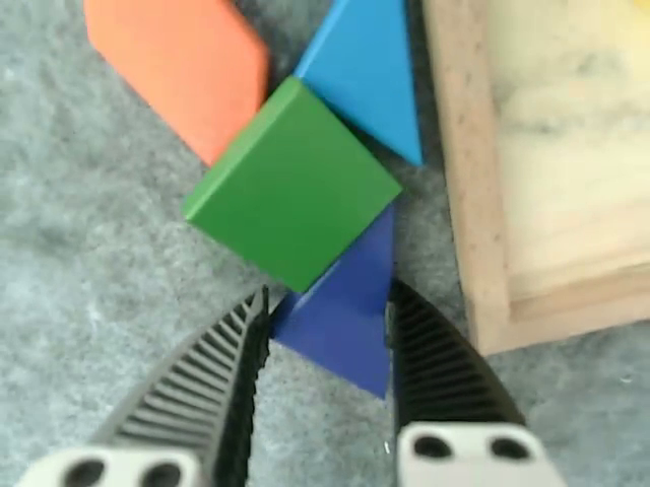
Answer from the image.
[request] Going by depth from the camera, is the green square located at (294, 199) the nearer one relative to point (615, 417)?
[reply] Yes.
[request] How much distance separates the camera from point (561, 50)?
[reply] 9.4 centimetres.
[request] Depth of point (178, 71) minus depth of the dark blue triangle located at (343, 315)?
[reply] -2.5 centimetres.
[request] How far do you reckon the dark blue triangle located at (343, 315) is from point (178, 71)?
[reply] 6.7 centimetres.
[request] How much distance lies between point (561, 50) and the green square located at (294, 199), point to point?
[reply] 6.2 centimetres.
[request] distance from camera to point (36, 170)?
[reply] 10.3 centimetres.
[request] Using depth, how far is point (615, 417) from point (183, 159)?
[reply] 14.9 centimetres.
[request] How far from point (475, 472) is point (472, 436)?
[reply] 0.7 centimetres.
